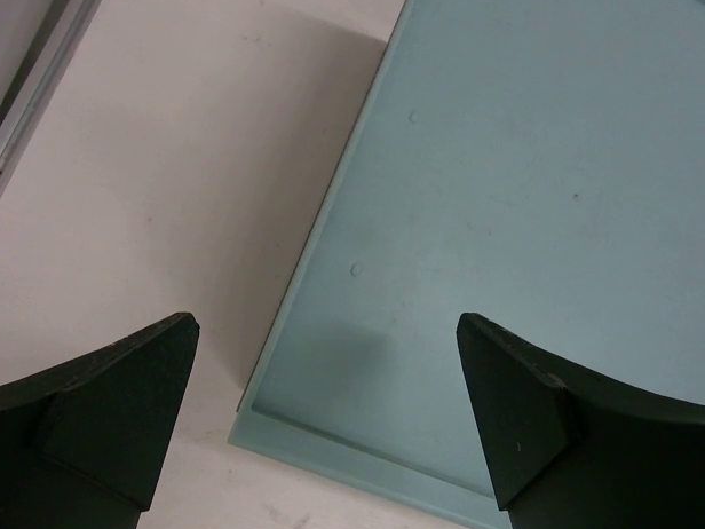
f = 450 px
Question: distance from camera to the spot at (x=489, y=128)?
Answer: Around 0.22 meters.

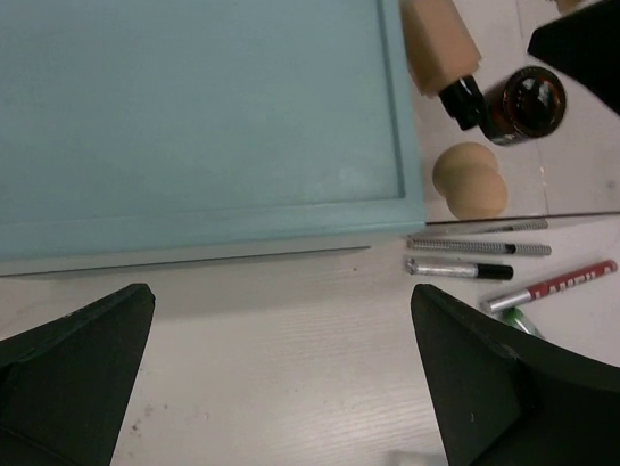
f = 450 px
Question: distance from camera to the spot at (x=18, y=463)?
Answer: Around 0.08 meters.

